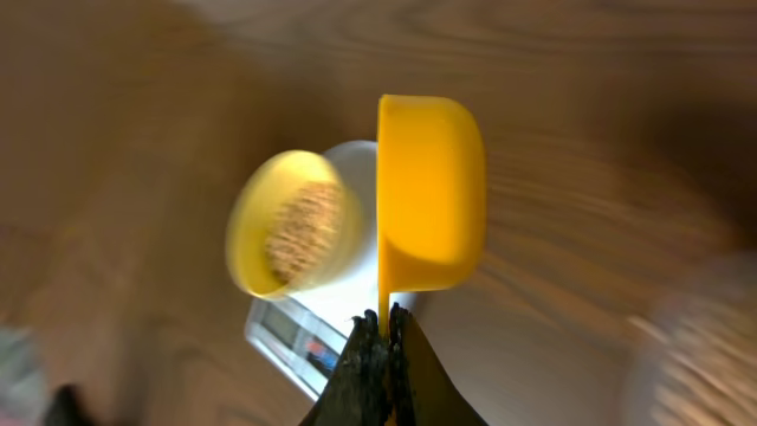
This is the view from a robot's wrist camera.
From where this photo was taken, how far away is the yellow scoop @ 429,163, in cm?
10.3 cm.
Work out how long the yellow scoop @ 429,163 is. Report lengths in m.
0.055 m.
